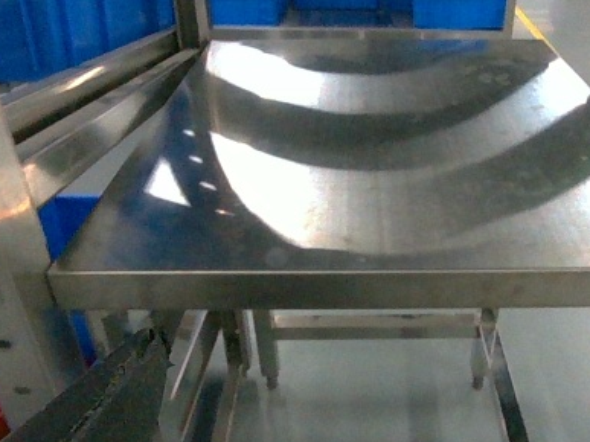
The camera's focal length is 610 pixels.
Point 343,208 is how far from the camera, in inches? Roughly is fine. 21 in
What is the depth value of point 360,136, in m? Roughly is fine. 0.68 m
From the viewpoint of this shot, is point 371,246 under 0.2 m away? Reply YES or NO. NO
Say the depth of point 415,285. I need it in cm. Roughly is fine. 46 cm
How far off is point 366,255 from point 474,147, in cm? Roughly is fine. 23 cm
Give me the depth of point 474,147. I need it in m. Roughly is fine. 0.64 m
